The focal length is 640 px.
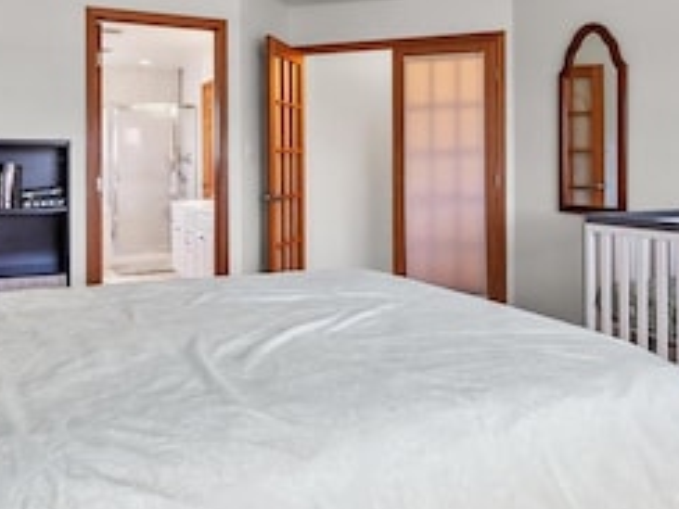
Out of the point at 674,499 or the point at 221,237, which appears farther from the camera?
the point at 221,237

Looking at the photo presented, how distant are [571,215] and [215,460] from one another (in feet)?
11.6

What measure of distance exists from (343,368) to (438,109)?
158 inches

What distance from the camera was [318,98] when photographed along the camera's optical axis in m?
5.94

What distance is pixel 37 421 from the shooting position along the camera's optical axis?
931 mm

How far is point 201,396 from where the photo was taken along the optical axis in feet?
3.45

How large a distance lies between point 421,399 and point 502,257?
3523mm

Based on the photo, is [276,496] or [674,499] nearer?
[276,496]

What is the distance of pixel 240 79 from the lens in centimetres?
422

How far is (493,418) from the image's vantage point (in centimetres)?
105

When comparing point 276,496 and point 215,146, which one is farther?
point 215,146

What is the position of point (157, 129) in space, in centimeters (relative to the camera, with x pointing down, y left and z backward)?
(-159, 228, -766)

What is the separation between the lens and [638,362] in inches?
50.9

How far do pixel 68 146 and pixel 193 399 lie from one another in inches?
111

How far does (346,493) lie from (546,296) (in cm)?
353

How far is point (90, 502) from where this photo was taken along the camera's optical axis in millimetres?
755

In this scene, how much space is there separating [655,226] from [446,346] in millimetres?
1823

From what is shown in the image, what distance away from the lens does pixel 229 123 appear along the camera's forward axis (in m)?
4.19

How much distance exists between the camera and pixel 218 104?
413cm

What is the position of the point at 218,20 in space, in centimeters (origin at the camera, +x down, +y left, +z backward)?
(-156, 81, -404)

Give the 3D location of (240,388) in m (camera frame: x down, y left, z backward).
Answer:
(0.22, 0.17, -1.10)

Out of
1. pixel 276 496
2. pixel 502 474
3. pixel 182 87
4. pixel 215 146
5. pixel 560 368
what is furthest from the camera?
pixel 182 87

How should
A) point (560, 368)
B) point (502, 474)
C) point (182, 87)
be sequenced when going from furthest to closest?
point (182, 87), point (560, 368), point (502, 474)
